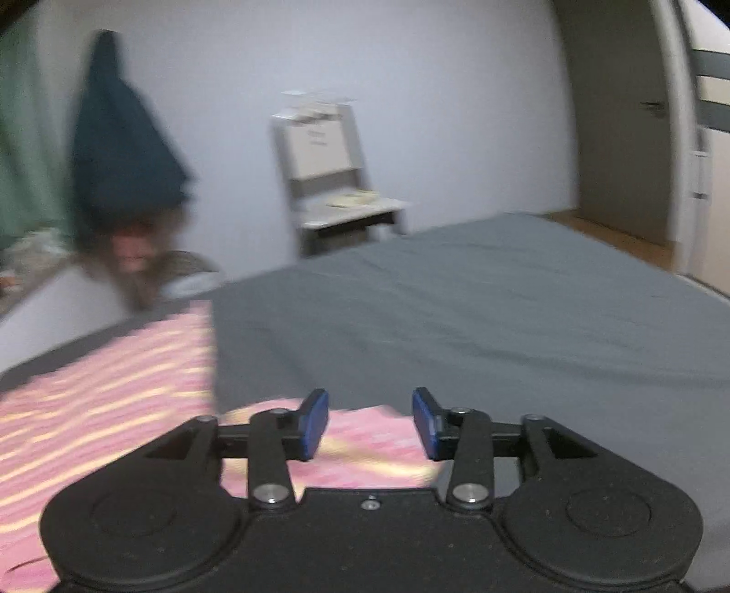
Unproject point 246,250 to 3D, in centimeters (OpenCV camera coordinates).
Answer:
(-66.2, -34.7, 169.2)

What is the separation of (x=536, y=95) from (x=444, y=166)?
40.92 inches

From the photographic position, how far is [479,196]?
2.016m

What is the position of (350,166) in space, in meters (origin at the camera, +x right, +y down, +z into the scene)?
(-0.112, -0.775, 1.641)

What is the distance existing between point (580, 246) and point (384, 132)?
1498 mm

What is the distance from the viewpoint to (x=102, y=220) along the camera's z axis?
3.323ft

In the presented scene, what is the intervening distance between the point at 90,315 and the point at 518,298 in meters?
1.577

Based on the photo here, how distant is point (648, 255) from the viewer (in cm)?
163.0

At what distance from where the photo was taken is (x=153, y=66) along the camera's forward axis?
1.056m

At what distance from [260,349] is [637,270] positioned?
21.35 inches

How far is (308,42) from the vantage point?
1.322 meters

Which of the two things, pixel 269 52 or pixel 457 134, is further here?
pixel 457 134

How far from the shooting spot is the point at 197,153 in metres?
1.378

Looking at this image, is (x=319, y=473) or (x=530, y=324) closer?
(x=319, y=473)

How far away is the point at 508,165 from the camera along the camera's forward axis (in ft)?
6.584

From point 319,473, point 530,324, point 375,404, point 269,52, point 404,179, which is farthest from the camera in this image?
point 404,179

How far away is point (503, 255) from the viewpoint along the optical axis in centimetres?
49.9

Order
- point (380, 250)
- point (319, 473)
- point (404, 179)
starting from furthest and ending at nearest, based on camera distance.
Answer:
1. point (404, 179)
2. point (380, 250)
3. point (319, 473)

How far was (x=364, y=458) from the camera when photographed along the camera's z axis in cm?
21.9

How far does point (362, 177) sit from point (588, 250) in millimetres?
1399

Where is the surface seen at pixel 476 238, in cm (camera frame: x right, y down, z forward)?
(18.8, -14.0, 58.3)

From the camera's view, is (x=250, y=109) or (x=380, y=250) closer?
(x=380, y=250)

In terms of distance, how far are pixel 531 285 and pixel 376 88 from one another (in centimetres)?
167.2
